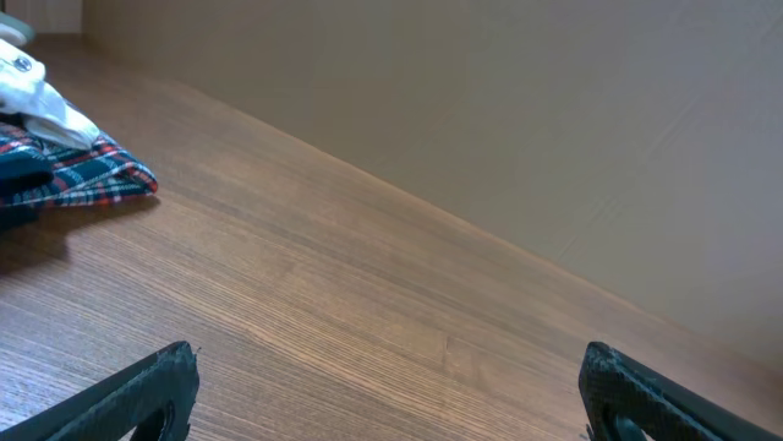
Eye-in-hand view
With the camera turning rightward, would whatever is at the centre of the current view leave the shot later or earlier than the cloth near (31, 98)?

Later

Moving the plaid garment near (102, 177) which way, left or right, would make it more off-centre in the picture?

Left

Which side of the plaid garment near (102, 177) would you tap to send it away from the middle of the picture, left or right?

Right

